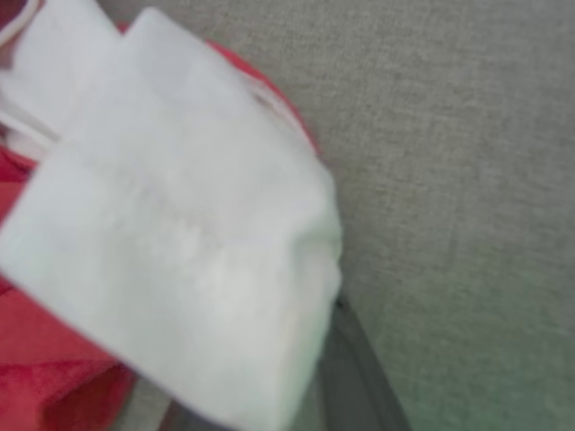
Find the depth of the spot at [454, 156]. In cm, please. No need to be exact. That's 11cm.
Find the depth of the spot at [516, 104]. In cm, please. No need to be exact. That's 11cm.
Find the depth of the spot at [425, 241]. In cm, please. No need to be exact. That's 10cm.
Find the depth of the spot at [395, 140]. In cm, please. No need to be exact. That's 11cm.
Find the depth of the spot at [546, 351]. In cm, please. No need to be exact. That's 9cm.
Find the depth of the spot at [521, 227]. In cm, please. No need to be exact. That's 10cm.
